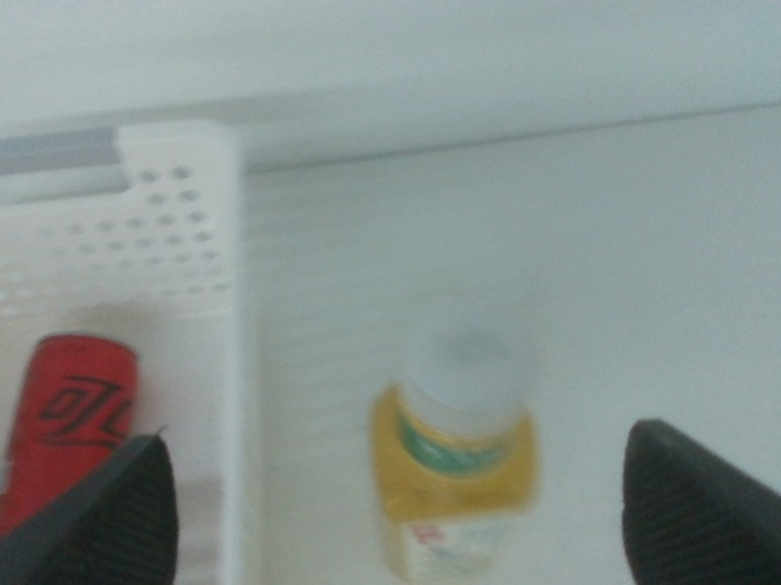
Input: Should I advise someone starting from the red can at (62, 426) to search to the right in the image for the yellow tea bottle at (456, 452)?
Output: yes
Input: Turn this picture upside down. Is the red can at (62, 426) then on the right or left of the yellow tea bottle at (456, 452)?
Output: right
Input: Is the claim 'the red can at (62, 426) is nearer the camera than the yellow tea bottle at (456, 452)' false?
Output: yes
